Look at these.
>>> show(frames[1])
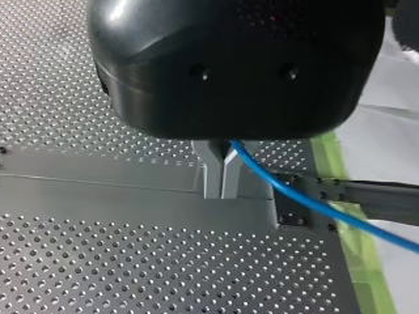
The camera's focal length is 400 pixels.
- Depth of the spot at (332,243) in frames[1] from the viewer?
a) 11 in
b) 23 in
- b
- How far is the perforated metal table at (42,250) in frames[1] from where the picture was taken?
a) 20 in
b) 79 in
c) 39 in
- a
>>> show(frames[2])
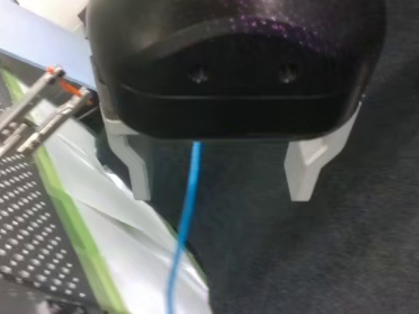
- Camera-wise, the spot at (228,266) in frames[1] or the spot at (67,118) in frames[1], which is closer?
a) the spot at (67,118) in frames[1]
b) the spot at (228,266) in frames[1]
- b
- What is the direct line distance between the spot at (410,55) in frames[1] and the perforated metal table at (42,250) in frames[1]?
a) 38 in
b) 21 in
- a
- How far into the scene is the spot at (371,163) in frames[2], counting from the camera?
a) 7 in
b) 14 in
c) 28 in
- c
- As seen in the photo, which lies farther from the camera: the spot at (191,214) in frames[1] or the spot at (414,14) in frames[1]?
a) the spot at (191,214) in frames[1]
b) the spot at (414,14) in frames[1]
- b
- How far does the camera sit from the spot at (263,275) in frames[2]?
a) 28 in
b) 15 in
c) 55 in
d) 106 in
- a
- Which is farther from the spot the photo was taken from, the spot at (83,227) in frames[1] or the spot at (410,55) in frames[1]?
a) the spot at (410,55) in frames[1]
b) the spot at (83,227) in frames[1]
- a
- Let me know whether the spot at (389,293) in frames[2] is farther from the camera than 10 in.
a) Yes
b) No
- a
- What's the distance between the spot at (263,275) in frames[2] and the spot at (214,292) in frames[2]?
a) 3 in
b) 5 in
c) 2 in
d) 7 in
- b
